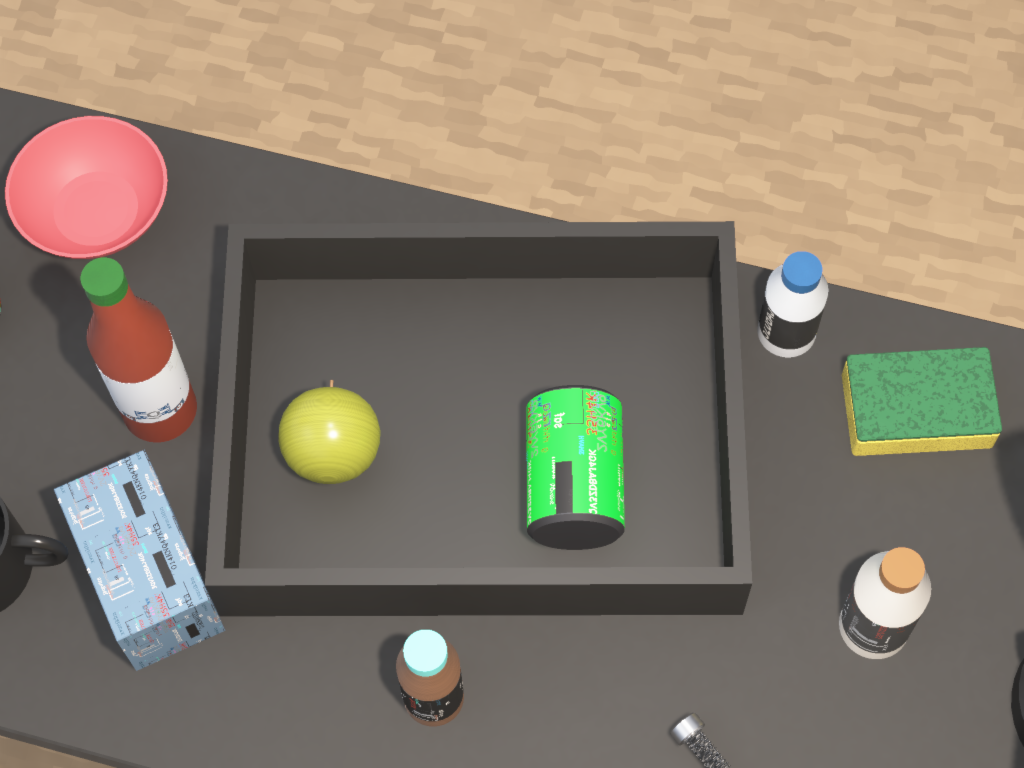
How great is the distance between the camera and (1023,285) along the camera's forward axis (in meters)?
2.34

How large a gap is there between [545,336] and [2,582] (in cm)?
46.6

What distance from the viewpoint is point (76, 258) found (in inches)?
64.28

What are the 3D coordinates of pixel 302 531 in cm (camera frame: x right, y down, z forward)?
(-16.3, 11.5, 157.1)

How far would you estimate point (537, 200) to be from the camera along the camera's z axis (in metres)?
2.40

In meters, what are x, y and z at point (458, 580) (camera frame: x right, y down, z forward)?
(-0.039, 0.144, 1.477)

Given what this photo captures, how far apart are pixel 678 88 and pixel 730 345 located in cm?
96.7

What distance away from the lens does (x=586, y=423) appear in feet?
5.00

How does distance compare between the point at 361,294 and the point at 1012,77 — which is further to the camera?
the point at 1012,77

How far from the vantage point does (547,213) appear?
2.39 m

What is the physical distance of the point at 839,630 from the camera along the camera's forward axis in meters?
1.53

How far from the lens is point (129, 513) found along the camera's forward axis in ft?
4.91

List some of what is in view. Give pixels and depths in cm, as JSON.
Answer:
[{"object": "bottle", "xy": [136, 356], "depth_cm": 147.2}, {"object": "bowl", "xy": [86, 187], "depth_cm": 169.7}]

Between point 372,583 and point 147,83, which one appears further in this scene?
point 147,83

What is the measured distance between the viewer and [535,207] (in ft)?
7.86

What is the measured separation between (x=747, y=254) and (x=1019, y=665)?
92.9cm

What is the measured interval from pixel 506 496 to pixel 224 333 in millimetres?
253

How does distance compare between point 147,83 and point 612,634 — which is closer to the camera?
point 612,634
